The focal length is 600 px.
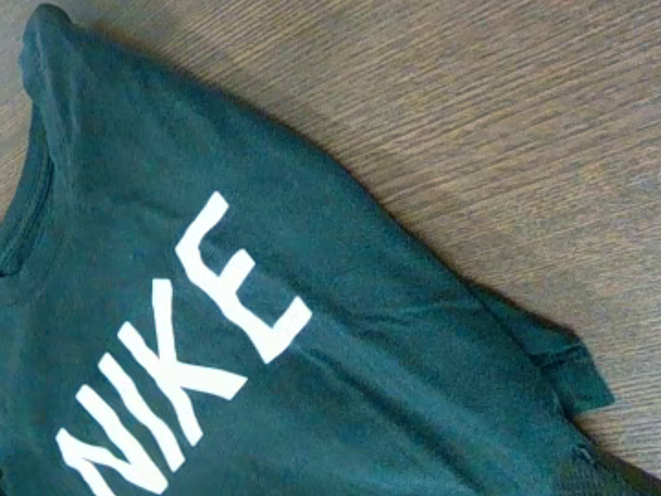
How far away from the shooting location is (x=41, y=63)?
0.32m

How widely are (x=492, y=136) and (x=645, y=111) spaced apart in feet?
0.18

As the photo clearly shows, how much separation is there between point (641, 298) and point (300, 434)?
0.549 feet

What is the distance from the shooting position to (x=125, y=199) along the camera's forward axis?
1.071 ft

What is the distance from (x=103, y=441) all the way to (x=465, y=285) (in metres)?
0.26

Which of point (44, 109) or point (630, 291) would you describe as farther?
point (44, 109)

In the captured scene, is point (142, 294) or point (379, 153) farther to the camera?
point (142, 294)

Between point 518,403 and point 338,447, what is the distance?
9.6 cm

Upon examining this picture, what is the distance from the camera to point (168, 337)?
1.091ft

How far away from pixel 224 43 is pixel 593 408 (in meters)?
0.24

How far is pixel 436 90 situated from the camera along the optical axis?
25.8 centimetres

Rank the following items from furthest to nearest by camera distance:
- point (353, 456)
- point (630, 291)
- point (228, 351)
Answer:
point (228, 351)
point (353, 456)
point (630, 291)

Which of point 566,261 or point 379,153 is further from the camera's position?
point 379,153

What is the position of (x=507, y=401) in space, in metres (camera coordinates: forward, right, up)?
(0.242, 0.069, -0.061)

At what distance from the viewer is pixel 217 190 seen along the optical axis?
11.74 inches

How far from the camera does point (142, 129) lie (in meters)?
0.31

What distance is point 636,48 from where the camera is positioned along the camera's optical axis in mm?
227

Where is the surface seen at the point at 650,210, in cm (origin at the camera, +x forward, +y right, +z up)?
(23.2, 11.8, 1.4)

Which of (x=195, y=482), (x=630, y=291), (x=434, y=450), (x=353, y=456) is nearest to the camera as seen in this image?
(x=630, y=291)

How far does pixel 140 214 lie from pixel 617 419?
0.25 metres

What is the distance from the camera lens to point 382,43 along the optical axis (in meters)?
0.26

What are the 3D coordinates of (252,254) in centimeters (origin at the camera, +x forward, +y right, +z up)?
(29.5, -3.9, -0.3)

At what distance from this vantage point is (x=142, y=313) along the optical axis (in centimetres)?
33.9
